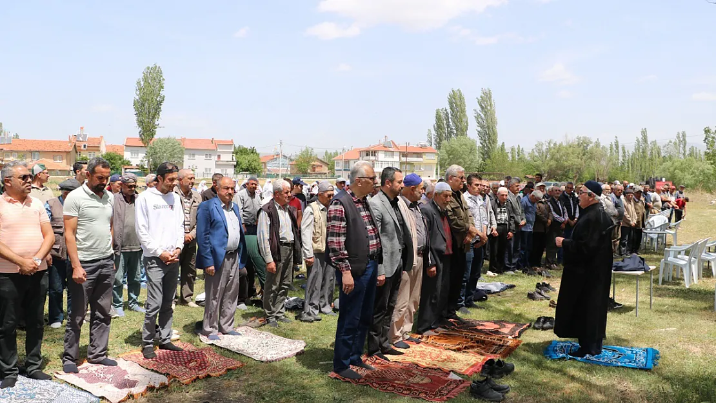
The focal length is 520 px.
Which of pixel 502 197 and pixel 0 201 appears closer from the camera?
pixel 0 201

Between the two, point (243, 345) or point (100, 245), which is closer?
point (100, 245)

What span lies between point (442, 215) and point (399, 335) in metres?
1.83

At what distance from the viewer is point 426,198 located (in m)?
7.59

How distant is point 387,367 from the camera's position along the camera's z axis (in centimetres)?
562

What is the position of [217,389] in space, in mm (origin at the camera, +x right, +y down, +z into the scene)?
(-1371, 1826, 5074)

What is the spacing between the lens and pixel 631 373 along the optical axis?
5477mm

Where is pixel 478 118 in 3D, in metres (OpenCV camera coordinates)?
(16.51, -11.33, 71.56)

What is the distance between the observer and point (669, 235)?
20234 mm

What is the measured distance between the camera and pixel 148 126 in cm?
5747

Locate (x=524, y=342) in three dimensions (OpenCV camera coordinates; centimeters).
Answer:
(214, 181, 672)

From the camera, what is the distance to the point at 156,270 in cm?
575

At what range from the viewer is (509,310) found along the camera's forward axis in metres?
8.45

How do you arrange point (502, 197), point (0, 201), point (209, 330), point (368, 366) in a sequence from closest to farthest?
point (0, 201) → point (368, 366) → point (209, 330) → point (502, 197)

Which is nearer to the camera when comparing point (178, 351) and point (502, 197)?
point (178, 351)

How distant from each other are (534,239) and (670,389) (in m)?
7.50

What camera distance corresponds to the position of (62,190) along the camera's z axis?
23.2ft

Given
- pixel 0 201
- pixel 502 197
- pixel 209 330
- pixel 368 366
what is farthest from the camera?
pixel 502 197

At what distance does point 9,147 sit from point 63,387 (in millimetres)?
87244

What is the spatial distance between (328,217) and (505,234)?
717 centimetres

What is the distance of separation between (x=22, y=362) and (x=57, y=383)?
101 cm

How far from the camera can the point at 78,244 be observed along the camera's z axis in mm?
5211

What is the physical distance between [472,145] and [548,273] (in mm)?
64469
